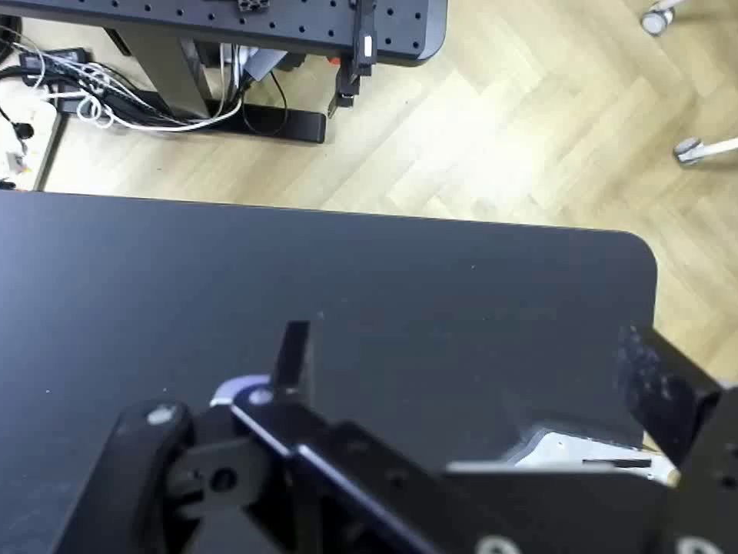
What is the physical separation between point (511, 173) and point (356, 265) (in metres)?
1.01

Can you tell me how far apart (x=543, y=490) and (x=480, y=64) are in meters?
1.57

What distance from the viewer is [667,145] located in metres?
1.62

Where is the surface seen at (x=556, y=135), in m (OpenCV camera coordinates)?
(0.515, -0.391, 1.564)

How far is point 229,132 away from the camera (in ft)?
4.61

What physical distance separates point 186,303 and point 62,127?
0.97 meters

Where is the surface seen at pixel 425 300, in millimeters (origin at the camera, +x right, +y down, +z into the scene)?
(68, 28, 679)

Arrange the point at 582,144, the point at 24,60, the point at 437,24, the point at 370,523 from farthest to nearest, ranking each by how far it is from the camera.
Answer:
the point at 582,144
the point at 24,60
the point at 437,24
the point at 370,523

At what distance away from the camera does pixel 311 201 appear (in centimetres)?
146.3

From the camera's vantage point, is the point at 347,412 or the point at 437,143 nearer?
the point at 347,412

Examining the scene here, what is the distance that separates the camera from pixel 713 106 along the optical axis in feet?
5.39

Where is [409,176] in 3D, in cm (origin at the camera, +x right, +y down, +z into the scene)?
(10.7, -26.7, 150.1)

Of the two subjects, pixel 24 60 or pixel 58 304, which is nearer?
pixel 58 304

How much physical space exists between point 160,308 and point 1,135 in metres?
1.02

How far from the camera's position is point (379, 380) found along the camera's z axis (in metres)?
0.68

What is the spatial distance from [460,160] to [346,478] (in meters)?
1.50

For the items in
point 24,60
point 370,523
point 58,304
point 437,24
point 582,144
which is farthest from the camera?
point 582,144

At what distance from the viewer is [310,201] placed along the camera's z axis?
57.57 inches

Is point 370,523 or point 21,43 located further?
point 21,43

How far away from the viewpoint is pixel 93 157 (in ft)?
4.48

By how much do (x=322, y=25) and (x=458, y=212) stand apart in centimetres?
95.9

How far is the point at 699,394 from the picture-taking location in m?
0.12

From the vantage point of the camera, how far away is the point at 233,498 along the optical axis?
11.4cm
